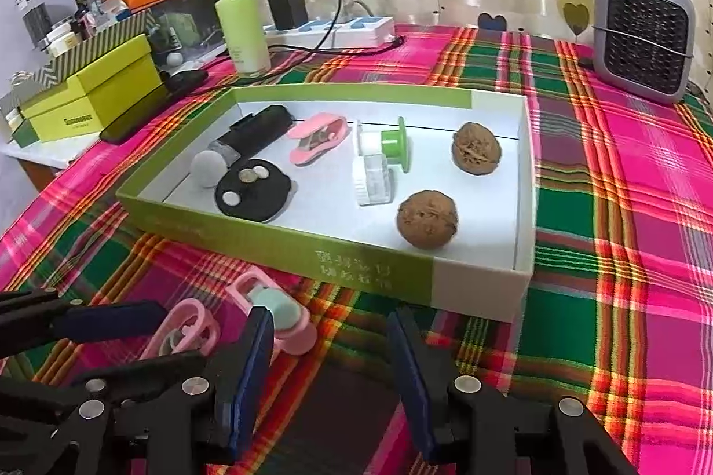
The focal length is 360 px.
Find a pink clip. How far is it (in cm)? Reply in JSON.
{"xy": [321, 132], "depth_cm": 24.3}
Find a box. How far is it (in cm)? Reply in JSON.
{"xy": [321, 237], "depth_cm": 14.5}
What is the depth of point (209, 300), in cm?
17.9
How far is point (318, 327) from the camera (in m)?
0.156
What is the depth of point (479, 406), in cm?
6.8
